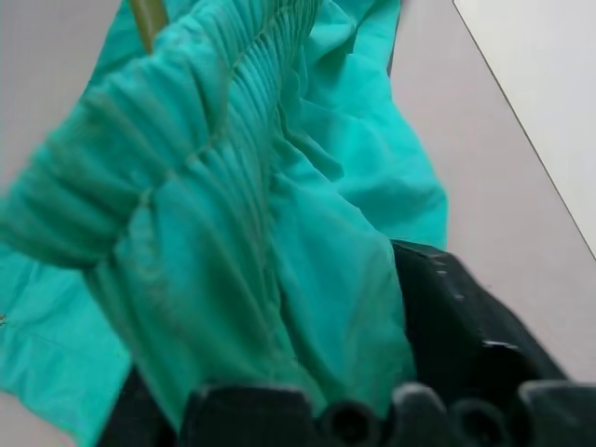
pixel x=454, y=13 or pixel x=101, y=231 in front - pixel x=101, y=231
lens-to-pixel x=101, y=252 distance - 0.072 m
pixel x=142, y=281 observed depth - 0.069 m
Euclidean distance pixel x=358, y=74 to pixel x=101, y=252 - 0.191 m
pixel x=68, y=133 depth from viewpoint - 0.069 m
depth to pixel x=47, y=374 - 0.192 m
